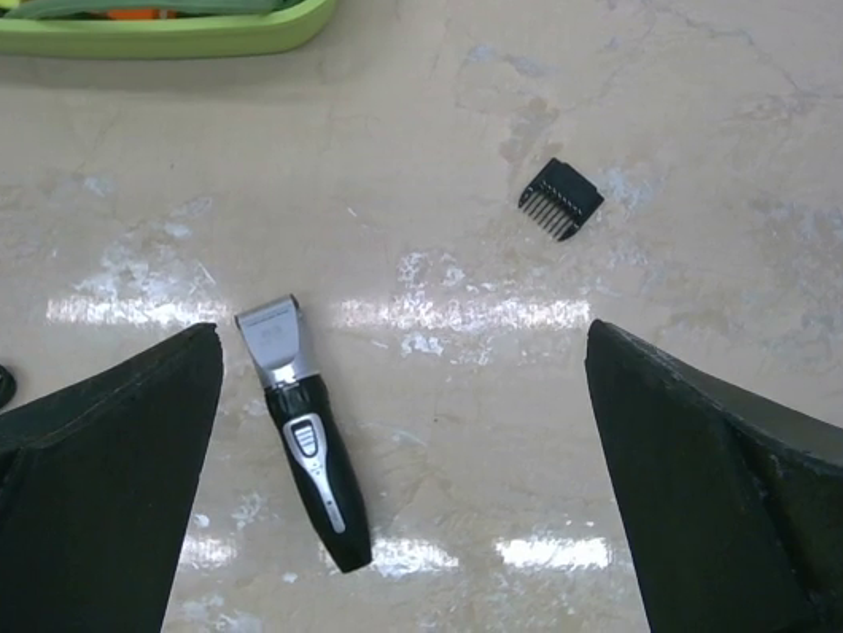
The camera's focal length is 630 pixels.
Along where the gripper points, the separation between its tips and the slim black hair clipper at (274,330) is 15 cm.
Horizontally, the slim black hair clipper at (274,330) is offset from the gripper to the left.
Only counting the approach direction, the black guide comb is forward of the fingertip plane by 25 cm.
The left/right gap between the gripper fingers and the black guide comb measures 11 cm to the right.
